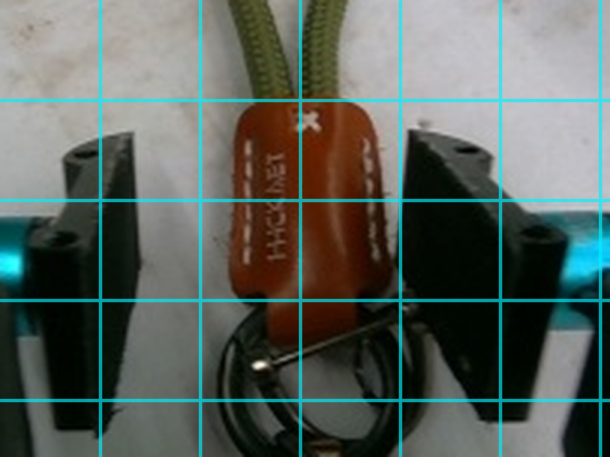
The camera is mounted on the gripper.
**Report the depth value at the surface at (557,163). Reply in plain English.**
4.9 inches or so.

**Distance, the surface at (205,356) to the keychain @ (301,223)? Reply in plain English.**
Best guess: 1.0 inches.

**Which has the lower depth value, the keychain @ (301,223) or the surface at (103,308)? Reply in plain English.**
Pretty sure it's the surface at (103,308).

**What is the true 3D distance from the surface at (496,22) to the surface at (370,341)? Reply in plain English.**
Close to 2.9 inches.

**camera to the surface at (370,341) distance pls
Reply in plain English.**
It's roughly 3.9 inches from the lens.

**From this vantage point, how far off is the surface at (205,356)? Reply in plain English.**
I'd estimate 3.9 inches.

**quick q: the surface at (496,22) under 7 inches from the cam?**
yes

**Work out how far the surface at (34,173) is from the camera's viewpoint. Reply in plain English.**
Around 4.3 inches.

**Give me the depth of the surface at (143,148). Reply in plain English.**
Around 4.5 inches.

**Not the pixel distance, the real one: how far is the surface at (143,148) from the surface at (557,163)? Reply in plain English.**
About 2.9 inches, straight-line.

